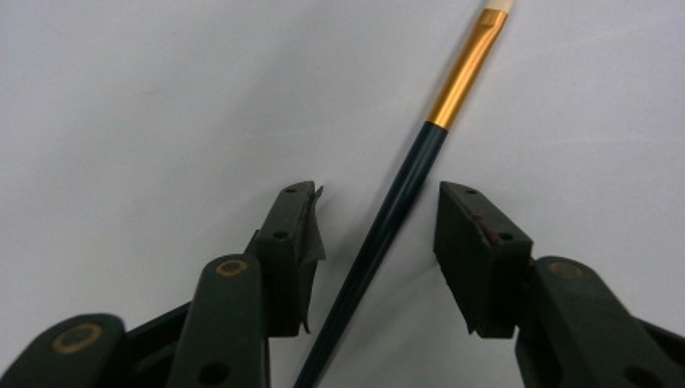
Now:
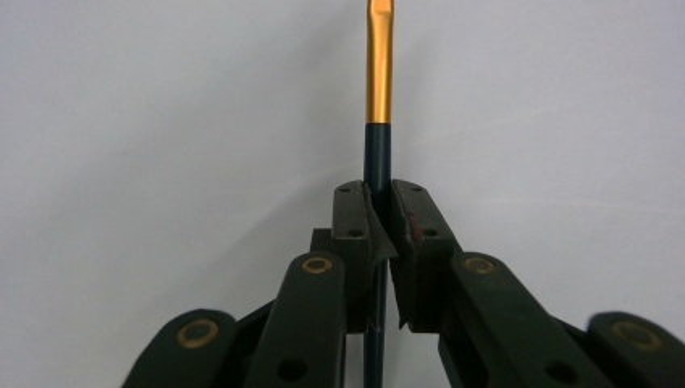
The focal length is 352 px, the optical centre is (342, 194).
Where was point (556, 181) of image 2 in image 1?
[668, 109]
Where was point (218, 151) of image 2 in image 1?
[253, 83]
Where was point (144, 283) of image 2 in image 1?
[185, 234]
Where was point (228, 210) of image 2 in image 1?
[268, 153]
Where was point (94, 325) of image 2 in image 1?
[140, 276]
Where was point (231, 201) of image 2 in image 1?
[271, 142]
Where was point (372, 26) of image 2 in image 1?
moved
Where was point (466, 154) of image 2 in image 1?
[552, 78]
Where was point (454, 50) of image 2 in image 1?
out of view
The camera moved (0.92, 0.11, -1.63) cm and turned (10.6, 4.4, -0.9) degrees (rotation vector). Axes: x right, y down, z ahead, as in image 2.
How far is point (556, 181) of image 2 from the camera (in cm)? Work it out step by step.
Same point in image 1: (668, 109)
Lens distortion: small
With the camera's turn undone = (668, 109) rotated by (-10.6, -4.4, 0.9) degrees = (615, 183)
Parallax in x = 615 - 556 = 59 px
Pixels from centre = 615 - 342 = 273 px
Depth = (focal length * move right - pixels from centre * move ahead) / parallax = (352 * 0.92 - 273 * (-1.63)) / 59 = (323.84 - (-444.99)) / 59 = 768.83 / 59 = 13.0 cm
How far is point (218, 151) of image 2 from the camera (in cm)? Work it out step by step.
Same point in image 1: (253, 83)
Lens distortion: small
With the camera's turn undone = (253, 83) rotated by (-10.6, -4.4, 0.9) degrees = (229, 148)
Parallax in x = 229 - 218 = 11 px
Pixels from centre = 229 - 342 = -113 px
Depth = (focal length * move right - pixels from centre * move ahead) / parallax = (352 * 0.92 - (-113) * (-1.63)) / 11 = (323.84 - 184.19) / 11 = 139.65 / 11 = 12.7 cm
